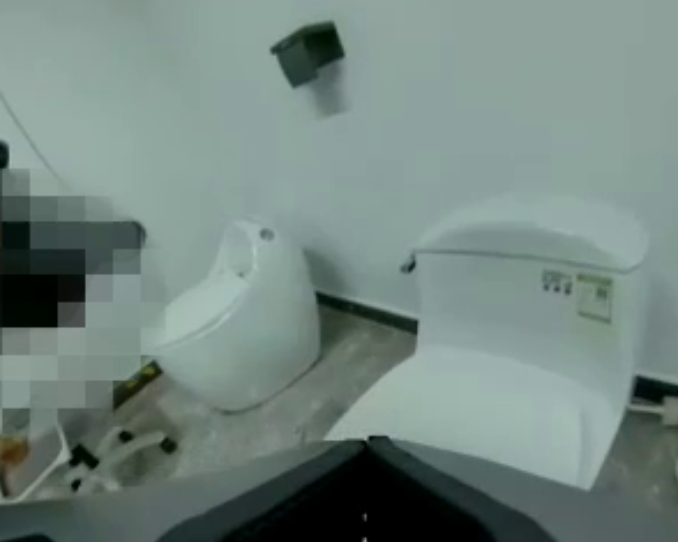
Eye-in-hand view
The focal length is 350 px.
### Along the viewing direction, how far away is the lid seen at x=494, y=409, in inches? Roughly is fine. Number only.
18

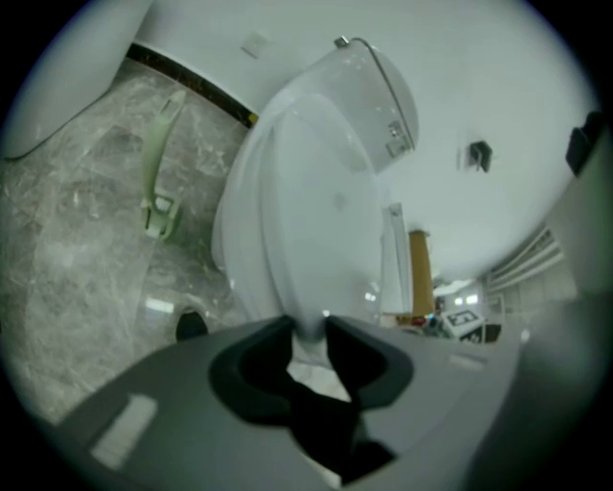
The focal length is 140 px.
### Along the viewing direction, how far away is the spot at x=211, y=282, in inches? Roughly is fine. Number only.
17

